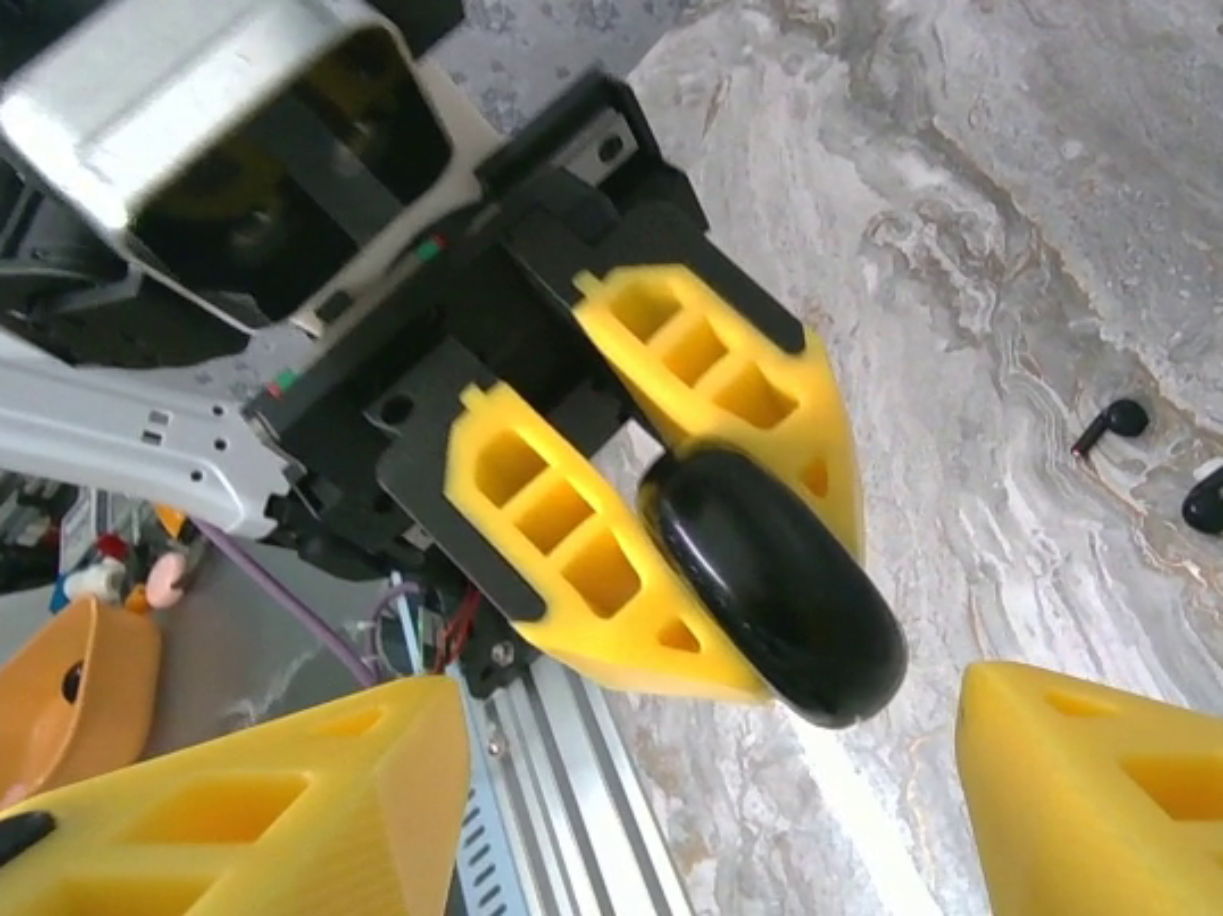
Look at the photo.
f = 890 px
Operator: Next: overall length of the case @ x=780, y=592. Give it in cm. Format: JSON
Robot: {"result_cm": 4.5}
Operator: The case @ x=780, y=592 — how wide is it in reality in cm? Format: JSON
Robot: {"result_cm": 1.9}
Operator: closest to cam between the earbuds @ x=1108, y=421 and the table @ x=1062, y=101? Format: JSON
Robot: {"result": "earbuds"}
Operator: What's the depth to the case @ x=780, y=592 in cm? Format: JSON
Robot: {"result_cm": 11.5}
